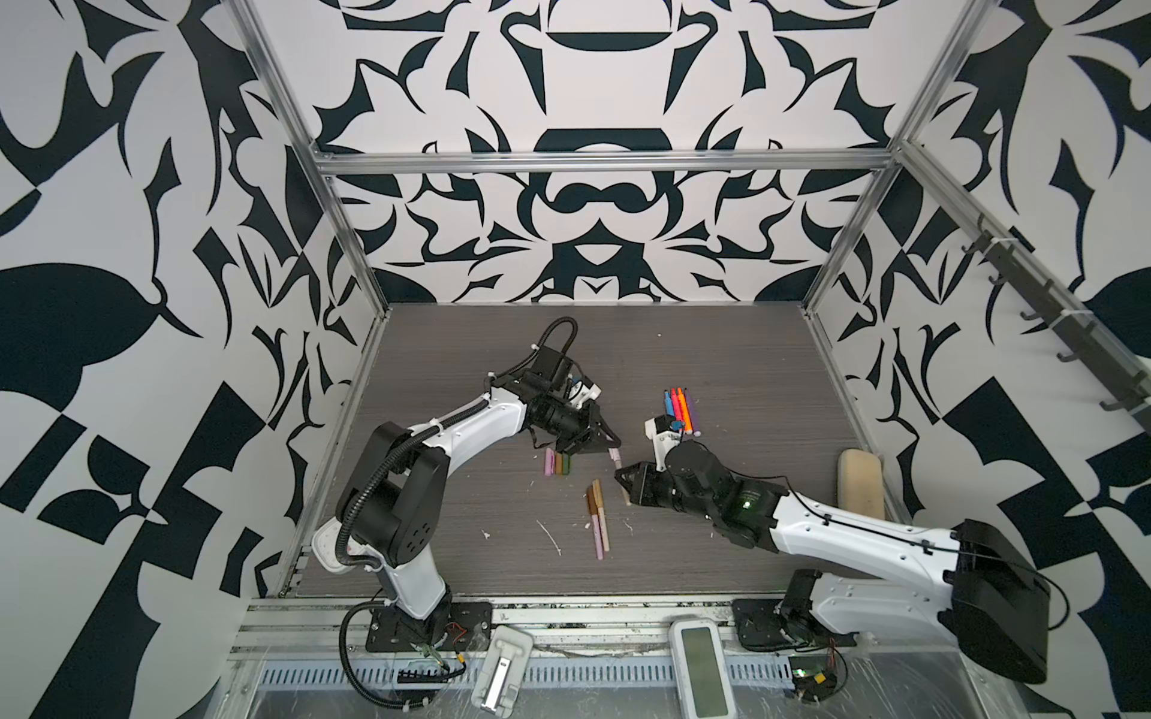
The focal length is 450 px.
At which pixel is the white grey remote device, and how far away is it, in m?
(501, 677), 0.687 m
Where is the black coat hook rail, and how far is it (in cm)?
(1082, 338), 55.7 cm
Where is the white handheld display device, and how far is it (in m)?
(702, 676), 0.670 m
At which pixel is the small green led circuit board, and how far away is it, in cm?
(813, 674), 71.5 cm
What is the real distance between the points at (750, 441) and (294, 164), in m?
1.110
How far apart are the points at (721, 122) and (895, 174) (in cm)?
39.5
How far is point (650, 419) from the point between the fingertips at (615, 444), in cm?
11.0
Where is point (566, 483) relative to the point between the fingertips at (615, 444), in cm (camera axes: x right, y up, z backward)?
-9.1, -9.3, -7.8
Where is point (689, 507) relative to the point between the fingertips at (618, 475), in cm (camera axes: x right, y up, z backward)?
8.9, -0.7, 14.3
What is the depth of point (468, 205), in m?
1.043
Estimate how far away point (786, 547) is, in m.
0.558
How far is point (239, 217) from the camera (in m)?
0.772
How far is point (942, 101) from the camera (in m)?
0.840
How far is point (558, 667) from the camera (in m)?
0.715
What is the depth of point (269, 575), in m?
0.824
